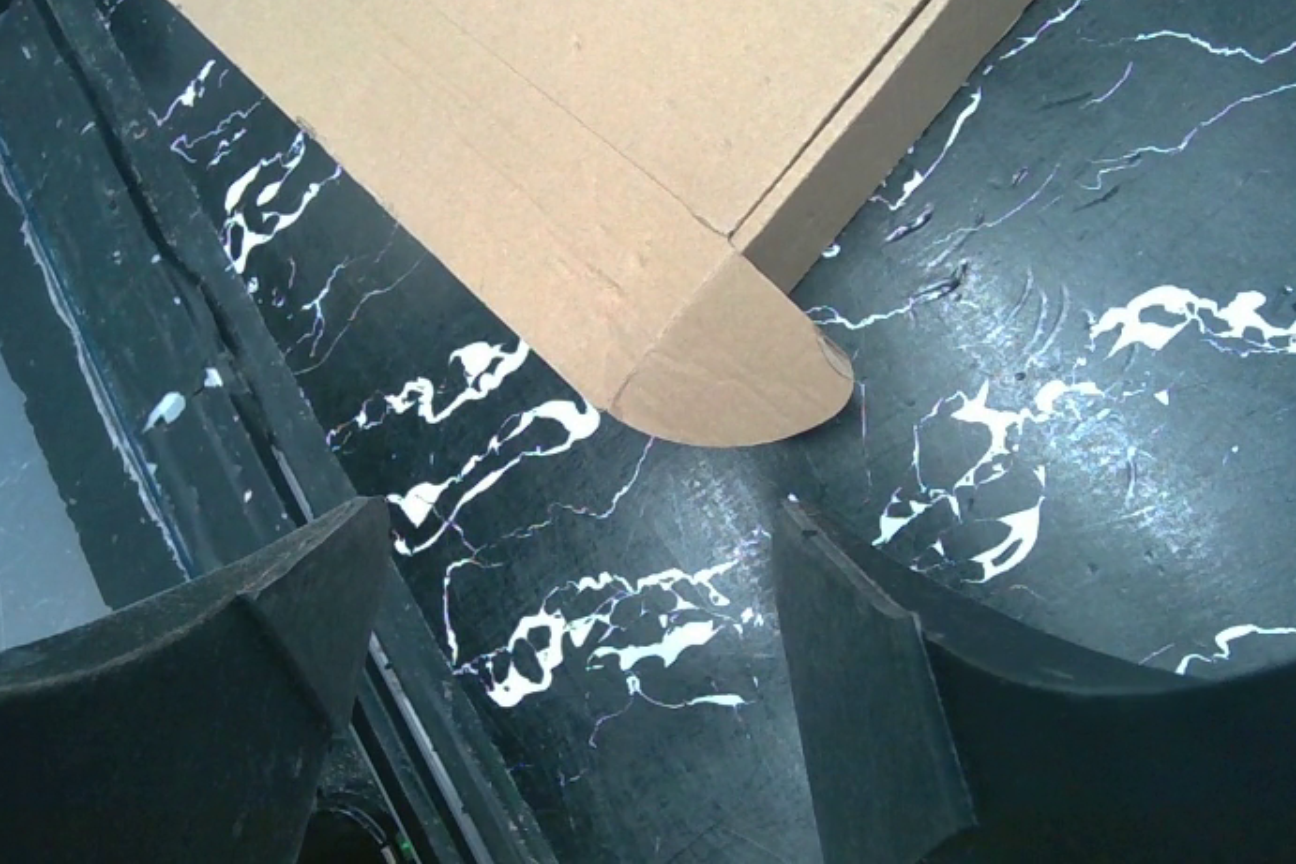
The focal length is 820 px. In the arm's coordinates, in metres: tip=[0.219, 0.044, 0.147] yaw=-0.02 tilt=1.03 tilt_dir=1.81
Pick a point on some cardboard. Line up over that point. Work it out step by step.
Cardboard: pixel (623, 128)
Spot straight below the gripper: (746, 513)
Error right in the picture ≈ -0.018 m
Error up in the picture ≈ 0.110 m
Picture right, in the arm's axes = (cos(yaw), sin(yaw)) = (cos(-0.02), sin(-0.02)) = (1.000, -0.020)
Picture up, in the arm's axes = (-sin(yaw), cos(yaw)) = (0.020, 1.000)
Move = error right × picture right + error up × picture up = -0.018 × (1.000, -0.020) + 0.110 × (0.020, 1.000) = (-0.016, 0.110) m
Goal = tip + move = (0.219, 0.044) + (-0.016, 0.110) = (0.203, 0.154) m
Length of the move = √((-0.016)² + 0.110²) = 0.111 m
Lined up before the move (within 0.02 m)? 0.111 ≥ 0.02, so no
